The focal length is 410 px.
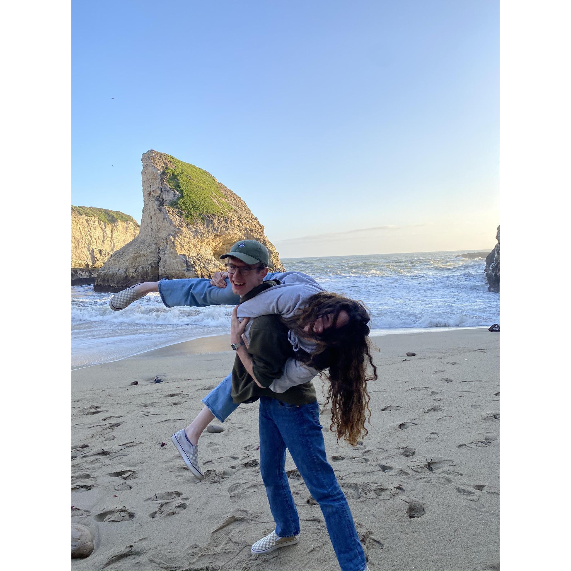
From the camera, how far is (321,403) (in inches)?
175

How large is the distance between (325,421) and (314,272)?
30163mm

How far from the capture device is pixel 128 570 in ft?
7.01

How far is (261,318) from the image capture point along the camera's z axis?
185cm

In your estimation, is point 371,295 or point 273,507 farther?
point 371,295

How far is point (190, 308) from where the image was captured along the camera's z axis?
1270 cm

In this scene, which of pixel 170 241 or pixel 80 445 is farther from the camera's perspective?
pixel 170 241

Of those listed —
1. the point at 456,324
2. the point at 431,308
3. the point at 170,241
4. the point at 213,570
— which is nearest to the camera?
the point at 213,570

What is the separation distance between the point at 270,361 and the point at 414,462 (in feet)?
6.43

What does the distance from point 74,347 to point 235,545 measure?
7319mm

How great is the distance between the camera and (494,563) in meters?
2.10

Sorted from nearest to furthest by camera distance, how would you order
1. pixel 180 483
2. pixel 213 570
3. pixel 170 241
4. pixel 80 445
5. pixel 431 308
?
pixel 213 570 → pixel 180 483 → pixel 80 445 → pixel 431 308 → pixel 170 241

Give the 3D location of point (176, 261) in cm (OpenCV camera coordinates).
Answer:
(-661, -147, 2458)

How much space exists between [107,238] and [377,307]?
6766 centimetres

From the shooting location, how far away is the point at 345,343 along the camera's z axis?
73.4 inches

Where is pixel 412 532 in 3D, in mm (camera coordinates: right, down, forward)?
(731, 1424, 2340)

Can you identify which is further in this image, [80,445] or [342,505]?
[80,445]

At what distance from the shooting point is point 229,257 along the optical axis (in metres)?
1.97

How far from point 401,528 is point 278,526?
734mm

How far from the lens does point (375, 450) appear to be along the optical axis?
3.31 metres

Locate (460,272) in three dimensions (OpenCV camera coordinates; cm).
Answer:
(1107, -82, 2578)

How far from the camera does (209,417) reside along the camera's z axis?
2.50 meters

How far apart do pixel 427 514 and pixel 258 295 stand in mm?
1780
